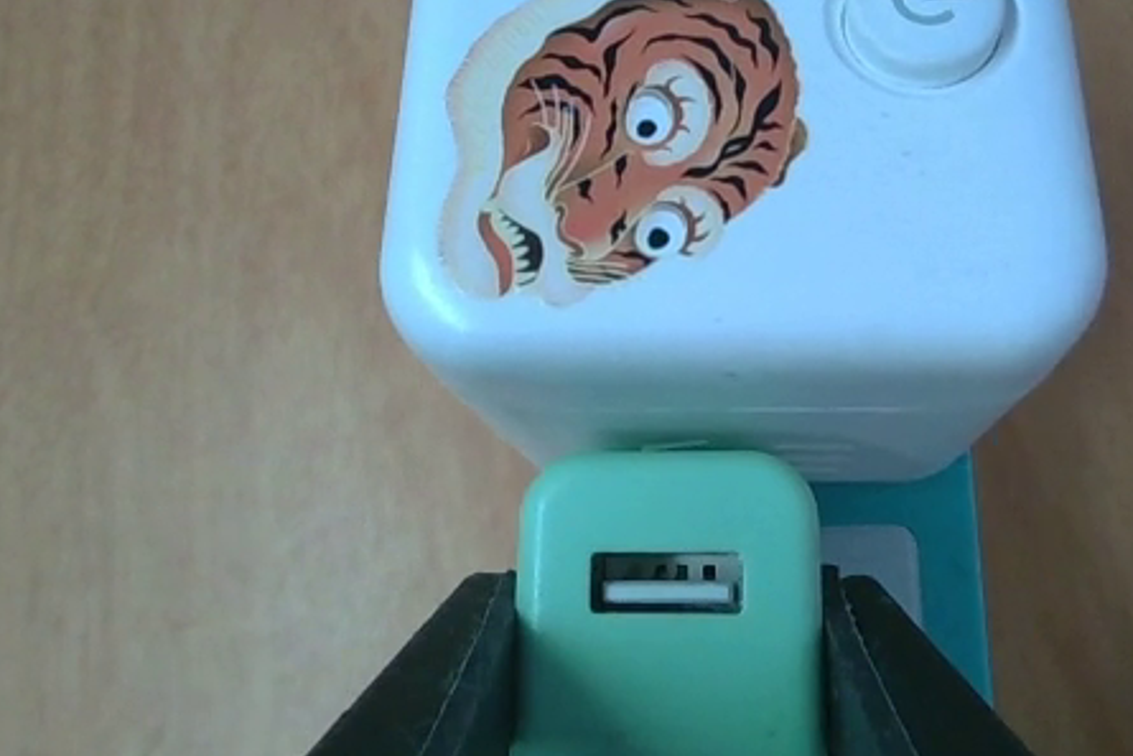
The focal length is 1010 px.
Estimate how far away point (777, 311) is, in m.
0.07
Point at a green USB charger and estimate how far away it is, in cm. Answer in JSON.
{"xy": [670, 734], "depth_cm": 7.7}
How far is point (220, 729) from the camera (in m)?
0.16
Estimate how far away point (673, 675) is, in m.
0.08
